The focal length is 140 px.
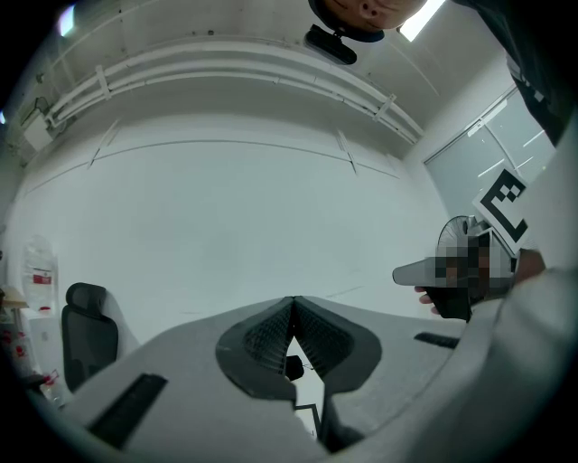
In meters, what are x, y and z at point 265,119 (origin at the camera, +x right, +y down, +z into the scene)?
(-0.237, -1.080, 1.120)

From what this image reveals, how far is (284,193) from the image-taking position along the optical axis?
2.815 feet

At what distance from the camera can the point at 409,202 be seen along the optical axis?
1387 millimetres

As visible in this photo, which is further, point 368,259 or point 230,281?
point 368,259

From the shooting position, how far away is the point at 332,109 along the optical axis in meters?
1.528

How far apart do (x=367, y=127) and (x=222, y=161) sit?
7.644 ft

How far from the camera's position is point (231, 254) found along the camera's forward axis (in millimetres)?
647

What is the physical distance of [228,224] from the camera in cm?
69.3

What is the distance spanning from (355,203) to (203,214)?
1.070 meters

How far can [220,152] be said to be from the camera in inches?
32.87

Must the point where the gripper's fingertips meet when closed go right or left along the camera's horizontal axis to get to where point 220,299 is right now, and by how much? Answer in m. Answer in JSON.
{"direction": "left", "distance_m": 0.333}

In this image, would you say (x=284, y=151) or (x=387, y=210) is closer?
(x=284, y=151)

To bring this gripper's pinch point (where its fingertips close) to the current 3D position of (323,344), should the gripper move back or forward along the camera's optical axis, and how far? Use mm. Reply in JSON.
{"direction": "back", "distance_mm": 36}

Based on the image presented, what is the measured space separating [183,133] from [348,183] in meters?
1.448

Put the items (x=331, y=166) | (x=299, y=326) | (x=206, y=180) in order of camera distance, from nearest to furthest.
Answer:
1. (x=299, y=326)
2. (x=206, y=180)
3. (x=331, y=166)

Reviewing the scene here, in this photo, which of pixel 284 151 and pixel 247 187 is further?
pixel 284 151

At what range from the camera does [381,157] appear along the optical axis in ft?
5.099

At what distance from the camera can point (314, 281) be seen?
721 millimetres

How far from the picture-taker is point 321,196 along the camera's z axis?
0.944m

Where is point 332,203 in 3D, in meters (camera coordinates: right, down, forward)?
(0.309, -0.193, 0.954)

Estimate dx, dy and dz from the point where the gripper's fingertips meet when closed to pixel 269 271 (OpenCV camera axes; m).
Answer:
(-0.112, 0.161, 0.563)

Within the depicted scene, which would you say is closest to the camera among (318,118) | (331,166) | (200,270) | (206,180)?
(200,270)

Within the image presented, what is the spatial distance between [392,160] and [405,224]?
1.179 metres

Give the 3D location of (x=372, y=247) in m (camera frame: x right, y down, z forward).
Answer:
(0.618, 0.133, 0.929)

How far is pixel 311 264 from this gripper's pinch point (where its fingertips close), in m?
0.665

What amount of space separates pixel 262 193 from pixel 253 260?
40.5 centimetres

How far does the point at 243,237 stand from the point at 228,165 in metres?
0.508
